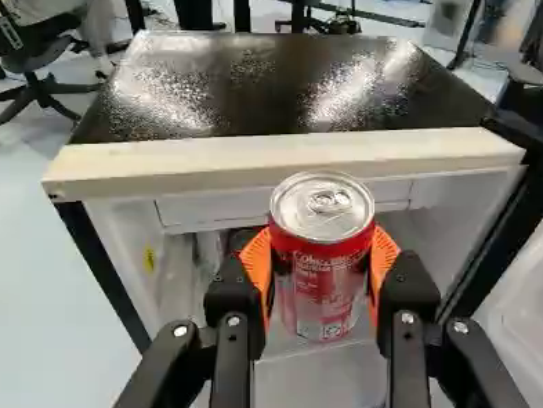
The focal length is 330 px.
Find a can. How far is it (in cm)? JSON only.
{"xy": [322, 282], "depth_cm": 18.1}
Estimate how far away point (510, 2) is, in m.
2.887
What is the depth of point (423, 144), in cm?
32.5
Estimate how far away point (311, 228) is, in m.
0.168
